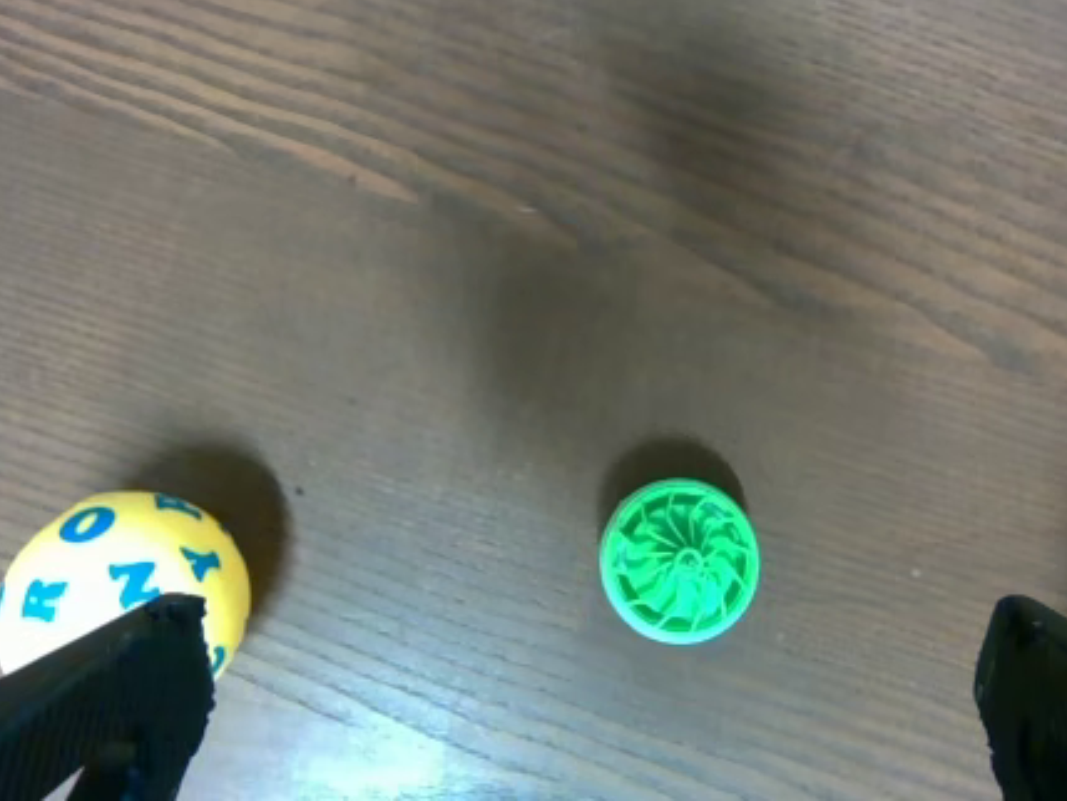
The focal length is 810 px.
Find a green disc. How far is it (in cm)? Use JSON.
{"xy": [680, 550], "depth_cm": 25.7}
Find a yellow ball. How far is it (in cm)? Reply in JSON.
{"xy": [133, 548], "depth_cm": 21.9}
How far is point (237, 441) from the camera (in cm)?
28.2
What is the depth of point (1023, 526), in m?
0.295
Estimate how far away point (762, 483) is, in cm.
29.1
